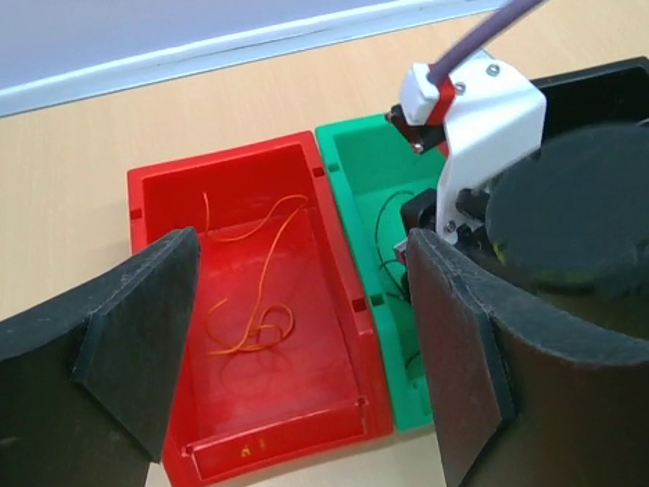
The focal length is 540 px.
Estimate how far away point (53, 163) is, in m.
0.441
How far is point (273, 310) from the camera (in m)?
0.356
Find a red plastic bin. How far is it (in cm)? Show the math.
Position in the image: (250, 411)
Endpoints: (217, 153), (283, 460)
Span in pixels = √((283 - 217)² + (460 - 153)²) = 314 px
Real span ≈ 17.8 cm
Distance = focal length × real span / span in pixels = 540 × 17.8 / 314 = 30.6 cm
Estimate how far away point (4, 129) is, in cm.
46.5
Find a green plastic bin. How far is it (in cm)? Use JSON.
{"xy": [372, 165], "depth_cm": 38.3}
